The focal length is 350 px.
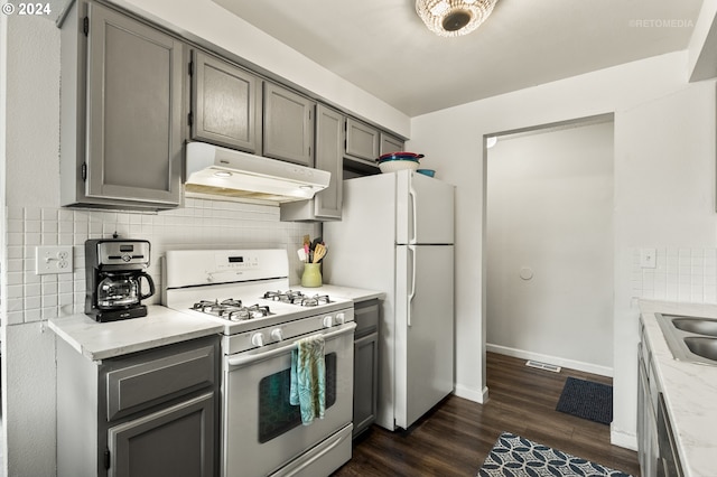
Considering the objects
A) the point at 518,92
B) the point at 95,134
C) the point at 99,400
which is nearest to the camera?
the point at 99,400

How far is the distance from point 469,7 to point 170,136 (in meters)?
1.47

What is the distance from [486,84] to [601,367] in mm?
2799

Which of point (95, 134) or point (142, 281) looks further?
point (142, 281)

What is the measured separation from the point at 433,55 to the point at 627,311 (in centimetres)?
199

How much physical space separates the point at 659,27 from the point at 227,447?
290cm

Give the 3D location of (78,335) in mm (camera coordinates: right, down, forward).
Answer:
(-1007, 349, 1277)

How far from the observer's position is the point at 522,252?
381cm

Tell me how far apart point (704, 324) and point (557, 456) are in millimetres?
1083

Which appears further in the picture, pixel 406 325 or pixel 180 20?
pixel 406 325

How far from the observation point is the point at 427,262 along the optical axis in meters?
2.49

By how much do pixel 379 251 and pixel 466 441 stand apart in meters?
1.32

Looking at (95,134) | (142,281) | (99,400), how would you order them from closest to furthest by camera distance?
(99,400)
(95,134)
(142,281)

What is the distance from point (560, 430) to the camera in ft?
7.77

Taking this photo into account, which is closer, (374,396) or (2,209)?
(2,209)

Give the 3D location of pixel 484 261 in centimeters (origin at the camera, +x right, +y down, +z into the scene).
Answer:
(101, 18, 283)

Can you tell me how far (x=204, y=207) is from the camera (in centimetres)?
210

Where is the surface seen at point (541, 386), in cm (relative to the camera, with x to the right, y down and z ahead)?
(159, 129, 307)

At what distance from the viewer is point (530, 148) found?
375cm

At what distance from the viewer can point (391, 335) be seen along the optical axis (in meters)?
2.36

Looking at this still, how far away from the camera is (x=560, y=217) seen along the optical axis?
358 centimetres

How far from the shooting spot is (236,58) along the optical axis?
1856 millimetres

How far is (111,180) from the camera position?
1457mm
